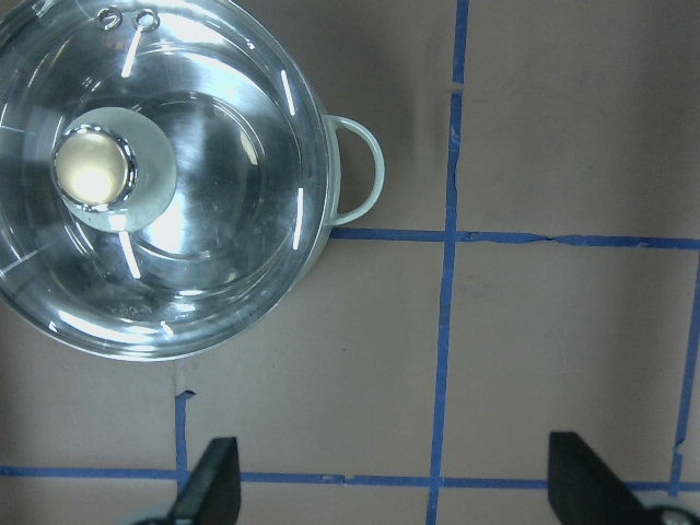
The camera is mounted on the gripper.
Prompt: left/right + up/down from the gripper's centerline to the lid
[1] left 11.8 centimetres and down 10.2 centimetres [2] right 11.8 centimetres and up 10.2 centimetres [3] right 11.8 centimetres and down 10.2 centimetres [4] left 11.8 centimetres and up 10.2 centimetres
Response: 4

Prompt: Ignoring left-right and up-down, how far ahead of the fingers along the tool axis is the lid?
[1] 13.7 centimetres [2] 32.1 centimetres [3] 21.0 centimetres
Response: 1

